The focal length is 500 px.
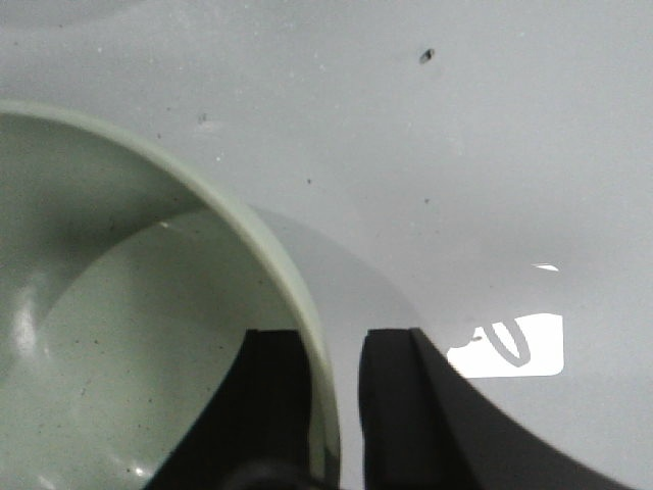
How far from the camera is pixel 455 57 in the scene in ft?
0.473

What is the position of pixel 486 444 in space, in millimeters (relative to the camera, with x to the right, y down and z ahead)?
(23, 30, 73)

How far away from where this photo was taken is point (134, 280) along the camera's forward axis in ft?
0.504

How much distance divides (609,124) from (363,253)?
7.8 centimetres

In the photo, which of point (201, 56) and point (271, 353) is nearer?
point (271, 353)

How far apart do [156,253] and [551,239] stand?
0.117 m

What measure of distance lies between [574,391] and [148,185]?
14.0 centimetres

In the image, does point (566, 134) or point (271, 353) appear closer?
point (271, 353)

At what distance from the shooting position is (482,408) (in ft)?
0.267

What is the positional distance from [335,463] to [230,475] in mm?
37

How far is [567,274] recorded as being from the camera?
0.149 m

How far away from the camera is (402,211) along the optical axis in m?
0.152

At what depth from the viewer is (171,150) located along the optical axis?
0.155m

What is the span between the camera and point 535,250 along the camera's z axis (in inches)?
5.86

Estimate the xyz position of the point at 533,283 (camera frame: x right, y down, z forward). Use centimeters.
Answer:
(6.2, 1.5, 15.0)

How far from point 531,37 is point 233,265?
106 mm

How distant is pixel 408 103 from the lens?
0.147 metres

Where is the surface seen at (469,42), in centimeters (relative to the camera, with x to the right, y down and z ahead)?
(4.1, -5.4, 14.3)

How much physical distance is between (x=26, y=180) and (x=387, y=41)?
0.349 ft

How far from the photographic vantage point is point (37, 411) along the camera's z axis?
0.156 m
